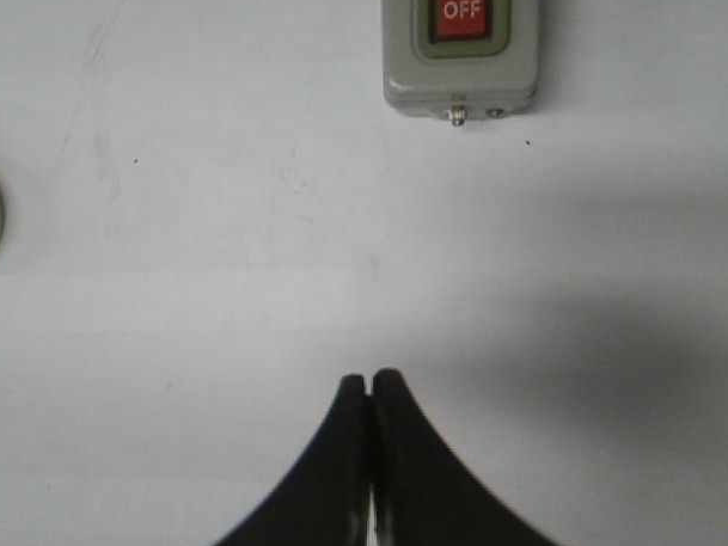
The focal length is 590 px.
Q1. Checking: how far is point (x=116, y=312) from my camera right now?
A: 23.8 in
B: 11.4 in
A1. B: 11.4 in

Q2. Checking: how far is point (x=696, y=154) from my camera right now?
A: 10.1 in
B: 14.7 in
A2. A: 10.1 in

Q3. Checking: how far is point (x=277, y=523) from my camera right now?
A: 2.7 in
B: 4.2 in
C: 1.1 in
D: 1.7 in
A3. A: 2.7 in

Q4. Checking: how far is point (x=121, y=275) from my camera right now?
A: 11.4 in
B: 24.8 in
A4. A: 11.4 in

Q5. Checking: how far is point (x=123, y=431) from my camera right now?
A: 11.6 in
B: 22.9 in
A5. A: 11.6 in

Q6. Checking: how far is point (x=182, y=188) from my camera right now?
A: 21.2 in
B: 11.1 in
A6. B: 11.1 in

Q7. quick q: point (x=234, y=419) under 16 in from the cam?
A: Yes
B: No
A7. A: Yes

